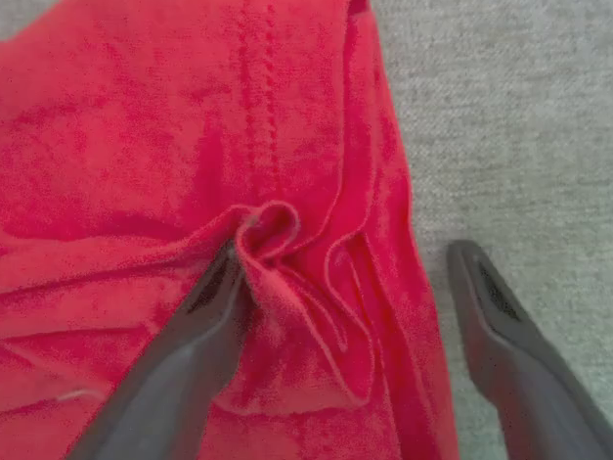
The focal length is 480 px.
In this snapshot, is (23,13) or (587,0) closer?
(587,0)

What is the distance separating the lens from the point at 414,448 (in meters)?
0.096

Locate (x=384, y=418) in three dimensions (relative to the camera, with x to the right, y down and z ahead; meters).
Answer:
(0.015, 0.036, 0.095)

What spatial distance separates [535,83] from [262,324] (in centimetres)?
7.0

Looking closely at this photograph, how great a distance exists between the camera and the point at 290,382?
0.096 meters

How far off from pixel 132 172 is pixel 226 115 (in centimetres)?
2.3

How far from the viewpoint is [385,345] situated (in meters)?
0.095

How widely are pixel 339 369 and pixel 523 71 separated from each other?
67mm

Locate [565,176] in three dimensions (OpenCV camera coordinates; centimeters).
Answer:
(4.8, -1.0, 8.7)

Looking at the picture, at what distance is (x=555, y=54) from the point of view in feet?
0.286

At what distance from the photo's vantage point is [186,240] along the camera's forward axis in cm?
9.7

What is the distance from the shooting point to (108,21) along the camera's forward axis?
0.312ft

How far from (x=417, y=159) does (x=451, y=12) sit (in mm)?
30

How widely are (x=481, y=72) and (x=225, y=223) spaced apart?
0.188ft

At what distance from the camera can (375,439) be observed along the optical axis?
9.6cm

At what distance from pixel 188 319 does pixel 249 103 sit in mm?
41

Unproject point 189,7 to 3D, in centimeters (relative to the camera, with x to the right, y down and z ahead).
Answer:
(-2.2, -4.3, 9.2)

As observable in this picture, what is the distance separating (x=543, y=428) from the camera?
0.065 m

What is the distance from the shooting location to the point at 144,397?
0.230 feet

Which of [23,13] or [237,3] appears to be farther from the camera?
[23,13]
